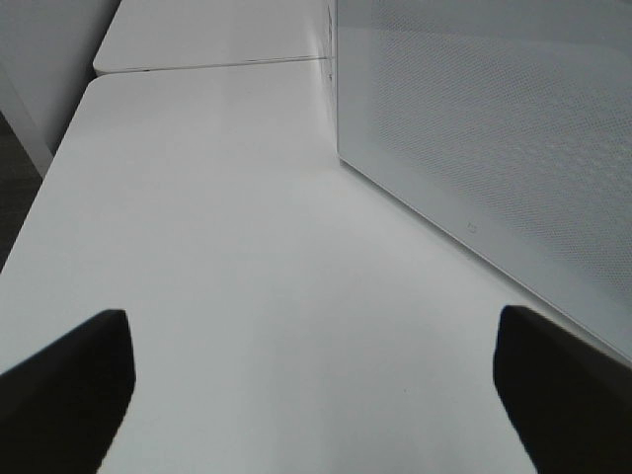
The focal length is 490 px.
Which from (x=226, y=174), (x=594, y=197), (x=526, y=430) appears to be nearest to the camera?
(x=526, y=430)

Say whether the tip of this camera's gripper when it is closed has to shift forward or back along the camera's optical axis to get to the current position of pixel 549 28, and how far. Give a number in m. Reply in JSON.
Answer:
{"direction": "forward", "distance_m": 0.152}

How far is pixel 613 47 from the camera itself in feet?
0.827

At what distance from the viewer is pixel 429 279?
1.376 ft

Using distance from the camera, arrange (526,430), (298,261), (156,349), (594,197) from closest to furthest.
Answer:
(526,430) → (594,197) → (156,349) → (298,261)

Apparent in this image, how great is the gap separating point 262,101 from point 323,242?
0.246 m

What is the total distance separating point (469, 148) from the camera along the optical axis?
1.196 ft

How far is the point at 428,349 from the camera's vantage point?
0.376 m

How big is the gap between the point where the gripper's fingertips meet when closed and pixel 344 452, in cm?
24.5

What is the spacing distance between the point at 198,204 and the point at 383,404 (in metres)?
0.267

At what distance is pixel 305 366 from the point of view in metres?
0.372

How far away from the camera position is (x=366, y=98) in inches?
16.75

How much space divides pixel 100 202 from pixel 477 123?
1.240 ft

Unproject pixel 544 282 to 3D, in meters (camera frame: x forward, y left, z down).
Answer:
(0.380, -0.178, 0.052)

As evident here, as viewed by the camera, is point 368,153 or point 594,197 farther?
point 368,153

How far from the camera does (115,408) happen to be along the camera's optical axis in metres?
0.110

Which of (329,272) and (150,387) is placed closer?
(150,387)

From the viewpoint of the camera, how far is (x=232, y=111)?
607mm

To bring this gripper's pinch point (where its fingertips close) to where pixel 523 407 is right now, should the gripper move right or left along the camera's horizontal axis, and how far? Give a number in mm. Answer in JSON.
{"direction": "right", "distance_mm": 46}

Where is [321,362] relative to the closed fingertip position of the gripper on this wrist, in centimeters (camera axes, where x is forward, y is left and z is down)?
(25.3, -0.6, 8.1)

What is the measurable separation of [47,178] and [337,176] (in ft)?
1.044

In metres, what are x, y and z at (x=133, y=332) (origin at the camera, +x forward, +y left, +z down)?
(0.402, 0.148, 0.095)

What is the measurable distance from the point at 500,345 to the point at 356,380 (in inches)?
10.23

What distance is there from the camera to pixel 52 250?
18.43 inches

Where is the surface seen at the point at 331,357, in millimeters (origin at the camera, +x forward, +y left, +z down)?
(376, -13, 110)

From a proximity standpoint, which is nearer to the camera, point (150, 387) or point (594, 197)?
point (594, 197)

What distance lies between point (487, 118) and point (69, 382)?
0.312 meters
